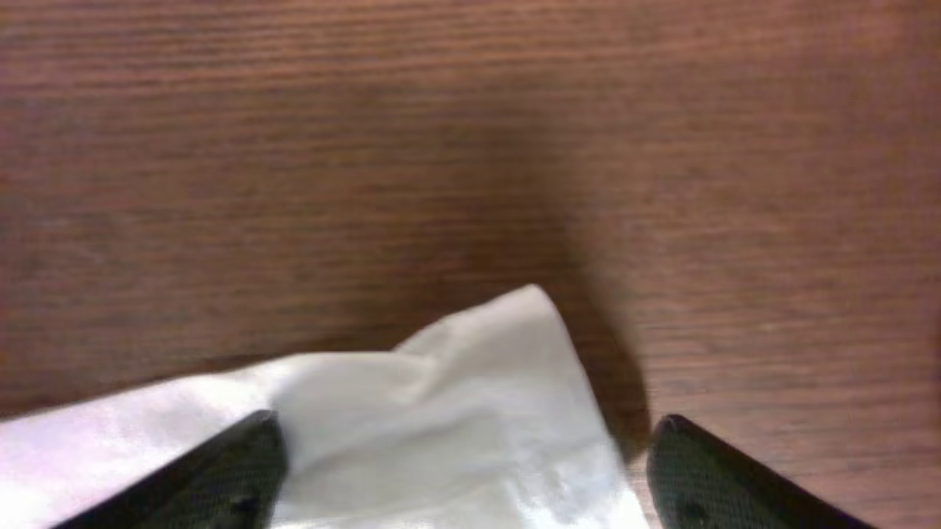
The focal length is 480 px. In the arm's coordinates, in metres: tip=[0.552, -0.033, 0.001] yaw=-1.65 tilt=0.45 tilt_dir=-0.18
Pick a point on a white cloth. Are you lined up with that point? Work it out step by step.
White cloth: pixel (446, 434)
Going straight down, the gripper lands at: (464, 429)
Offset right in the image ~ -0.004 m
Offset up in the image ~ -0.001 m
Image right, in the arm's axes = (cos(yaw), sin(yaw)) = (cos(-1.65), sin(-1.65)) = (-0.079, -0.997)
Image up, in the arm's axes = (-sin(yaw), cos(yaw)) = (0.997, -0.079)
Move = offset right * image right + offset up * image up = -0.004 * (-0.079, -0.997) + (-0.001) * (0.997, -0.079) = (-0.001, 0.004) m
Goal = tip + move = (0.552, -0.033) + (-0.001, 0.004) = (0.551, -0.029) m
Distance to move = sqrt((-0.001)**2 + 0.004**2) = 0.004 m
Lined up (within 0.02 m)? 0.004 < 0.02, so yes
